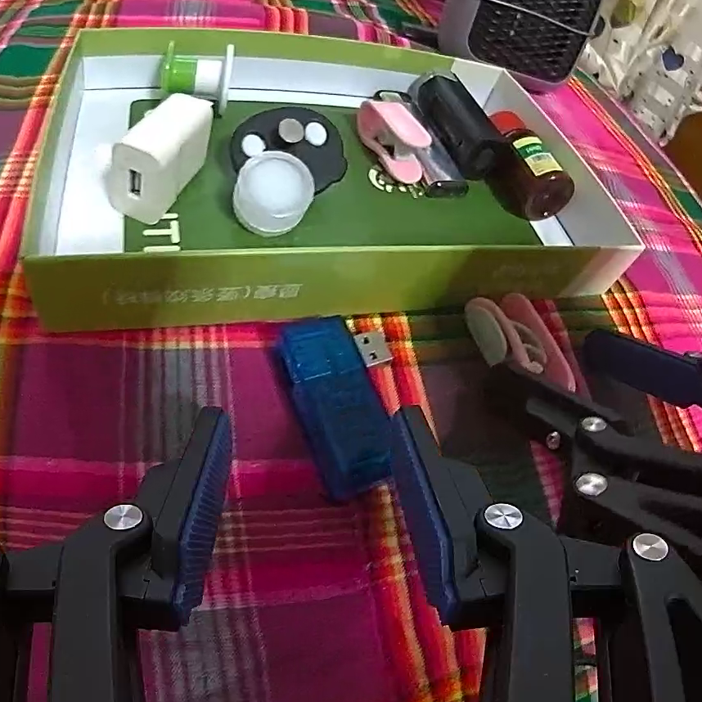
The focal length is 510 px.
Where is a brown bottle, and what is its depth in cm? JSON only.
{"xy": [529, 160], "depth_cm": 21.6}
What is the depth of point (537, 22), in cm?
28.9
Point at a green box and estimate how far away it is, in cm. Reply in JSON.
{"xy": [226, 298], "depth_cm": 14.6}
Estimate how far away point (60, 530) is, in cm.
10.9
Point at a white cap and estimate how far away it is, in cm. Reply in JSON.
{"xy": [272, 191], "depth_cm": 17.0}
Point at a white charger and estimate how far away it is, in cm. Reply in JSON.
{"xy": [157, 164], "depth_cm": 15.3}
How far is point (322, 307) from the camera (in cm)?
16.2
